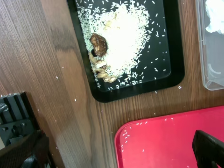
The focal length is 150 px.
- What's the left-right separation from the fingertips to the black tray near (154,77)? Tell me briefly.
- That's 0.076 meters right.
- please estimate depth for the black tray near (154,77)
Tell me briefly.
- Looks like 0.339 meters.
